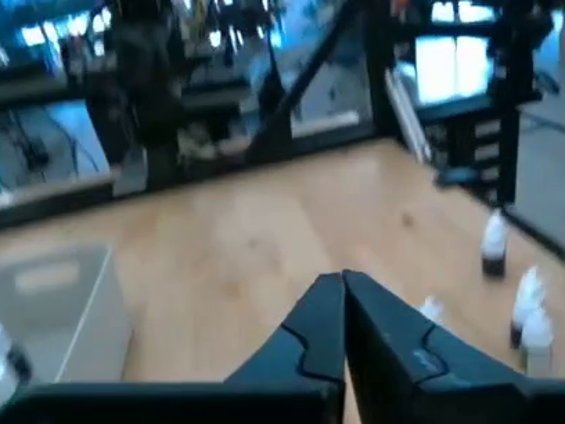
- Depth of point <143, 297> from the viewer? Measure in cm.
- 47.4 cm
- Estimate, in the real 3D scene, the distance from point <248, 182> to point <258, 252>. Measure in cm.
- 21.8 cm
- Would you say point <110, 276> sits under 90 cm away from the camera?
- Yes
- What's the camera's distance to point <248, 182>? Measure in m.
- 0.708 m
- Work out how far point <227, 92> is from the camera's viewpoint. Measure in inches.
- 39.5 in
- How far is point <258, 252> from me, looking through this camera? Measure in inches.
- 20.2 in
